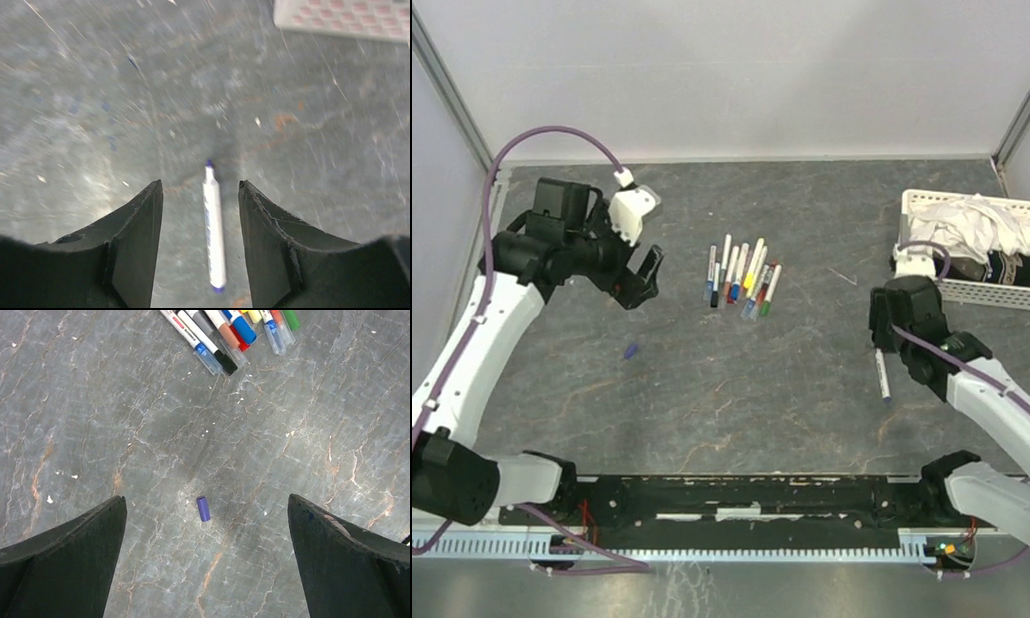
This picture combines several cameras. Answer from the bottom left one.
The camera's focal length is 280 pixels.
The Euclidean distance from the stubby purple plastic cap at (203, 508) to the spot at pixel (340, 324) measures 29.2 cm.
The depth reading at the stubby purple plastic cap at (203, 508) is 36.1 cm.
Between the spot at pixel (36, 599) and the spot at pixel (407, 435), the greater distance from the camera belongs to the spot at pixel (407, 435).
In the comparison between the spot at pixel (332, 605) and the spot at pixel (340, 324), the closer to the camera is the spot at pixel (332, 605).
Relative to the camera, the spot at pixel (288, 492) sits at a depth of 36.2 cm.
